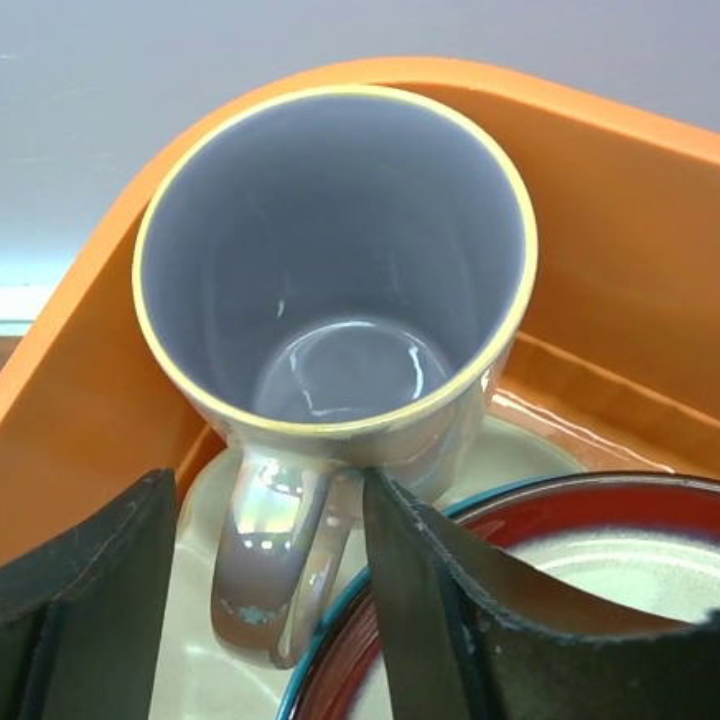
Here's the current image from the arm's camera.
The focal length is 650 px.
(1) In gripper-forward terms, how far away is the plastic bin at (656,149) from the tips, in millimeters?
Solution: 52mm
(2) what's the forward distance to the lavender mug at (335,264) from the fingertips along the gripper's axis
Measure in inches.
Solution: 2.9in
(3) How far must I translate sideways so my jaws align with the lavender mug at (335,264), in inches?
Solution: 0.8in right
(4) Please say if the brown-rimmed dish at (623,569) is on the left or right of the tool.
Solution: Right
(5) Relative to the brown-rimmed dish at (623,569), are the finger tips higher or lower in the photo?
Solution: Higher
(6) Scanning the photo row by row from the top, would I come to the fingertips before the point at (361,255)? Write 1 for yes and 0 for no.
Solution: 0
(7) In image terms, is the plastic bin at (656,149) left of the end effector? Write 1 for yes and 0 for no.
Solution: 0
